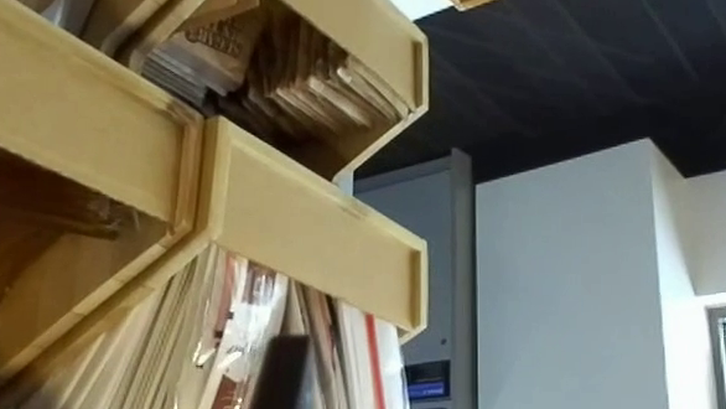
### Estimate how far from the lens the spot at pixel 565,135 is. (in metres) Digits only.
2.43

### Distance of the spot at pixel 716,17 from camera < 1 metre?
no

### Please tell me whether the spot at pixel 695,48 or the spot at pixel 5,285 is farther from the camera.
spot at pixel 695,48

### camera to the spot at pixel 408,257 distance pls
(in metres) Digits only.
0.47

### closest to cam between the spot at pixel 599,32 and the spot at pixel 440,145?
spot at pixel 599,32

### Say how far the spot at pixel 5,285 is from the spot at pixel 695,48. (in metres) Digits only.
2.04

